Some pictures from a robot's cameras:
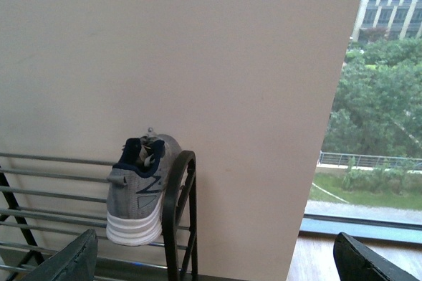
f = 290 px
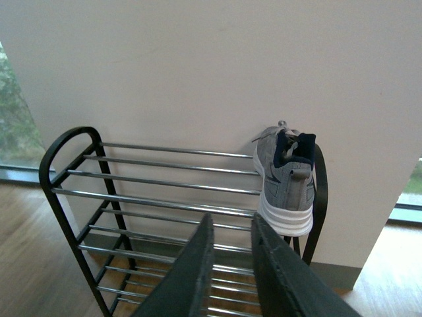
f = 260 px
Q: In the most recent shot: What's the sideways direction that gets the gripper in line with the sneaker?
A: right
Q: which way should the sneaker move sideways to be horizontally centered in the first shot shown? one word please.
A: right
